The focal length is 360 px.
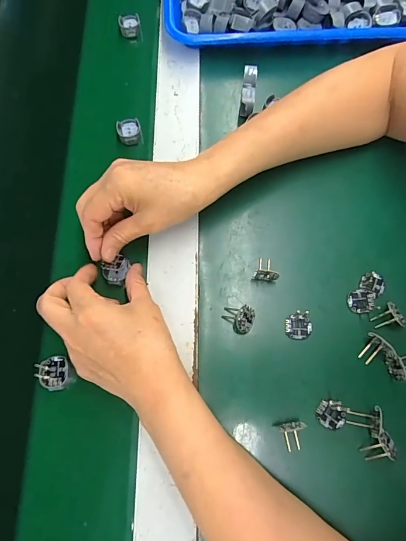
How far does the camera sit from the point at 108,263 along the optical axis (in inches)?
13.14

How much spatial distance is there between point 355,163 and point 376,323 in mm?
171

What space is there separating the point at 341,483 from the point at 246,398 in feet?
0.319

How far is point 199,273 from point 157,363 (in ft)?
0.339

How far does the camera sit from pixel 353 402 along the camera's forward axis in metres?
0.307

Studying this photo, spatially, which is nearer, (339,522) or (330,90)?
(339,522)

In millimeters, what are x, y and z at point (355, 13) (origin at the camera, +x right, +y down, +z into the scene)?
(177, -298, 412)

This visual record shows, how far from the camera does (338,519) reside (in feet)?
0.893

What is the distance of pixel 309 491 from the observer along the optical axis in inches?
11.11

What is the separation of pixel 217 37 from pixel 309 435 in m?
0.414

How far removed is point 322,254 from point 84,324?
22.6 centimetres

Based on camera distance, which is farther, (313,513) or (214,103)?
(214,103)

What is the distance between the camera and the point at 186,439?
0.254m

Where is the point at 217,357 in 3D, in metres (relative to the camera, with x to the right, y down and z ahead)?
(0.013, 0.078, 0.319)

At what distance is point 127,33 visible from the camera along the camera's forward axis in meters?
0.438

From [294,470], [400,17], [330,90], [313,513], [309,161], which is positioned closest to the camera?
[313,513]

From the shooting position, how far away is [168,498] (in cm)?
28.1

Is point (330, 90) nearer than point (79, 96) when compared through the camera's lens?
Yes

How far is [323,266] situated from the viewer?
1.126 feet

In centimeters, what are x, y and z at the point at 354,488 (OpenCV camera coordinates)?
(12.0, 17.3, 28.3)

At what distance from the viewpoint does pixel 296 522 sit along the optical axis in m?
0.241

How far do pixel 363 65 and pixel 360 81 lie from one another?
2.2 cm

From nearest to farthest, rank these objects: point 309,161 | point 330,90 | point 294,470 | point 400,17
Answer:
point 294,470 < point 330,90 < point 309,161 < point 400,17
